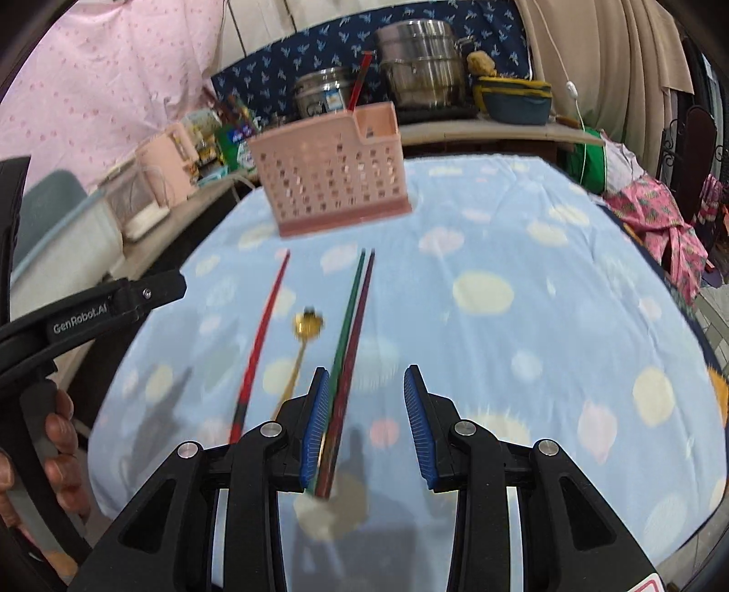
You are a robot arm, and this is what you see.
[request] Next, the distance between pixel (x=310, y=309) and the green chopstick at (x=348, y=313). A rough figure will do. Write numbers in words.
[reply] Thirty-four millimetres.
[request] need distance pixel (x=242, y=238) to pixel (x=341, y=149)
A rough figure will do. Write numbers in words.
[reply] Two hundred fifteen millimetres.
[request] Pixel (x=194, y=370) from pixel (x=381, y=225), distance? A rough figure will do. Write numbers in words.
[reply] Two hundred sixty-nine millimetres.
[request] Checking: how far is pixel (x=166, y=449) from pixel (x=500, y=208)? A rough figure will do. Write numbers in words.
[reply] Four hundred forty-eight millimetres.
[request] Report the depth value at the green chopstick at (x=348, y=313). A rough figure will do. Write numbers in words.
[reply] Two hundred forty-three millimetres.
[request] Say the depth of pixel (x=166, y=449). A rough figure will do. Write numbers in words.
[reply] One hundred seventy-six millimetres.
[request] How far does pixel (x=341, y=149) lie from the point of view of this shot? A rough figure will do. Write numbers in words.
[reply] Two hundred ninety-four millimetres.
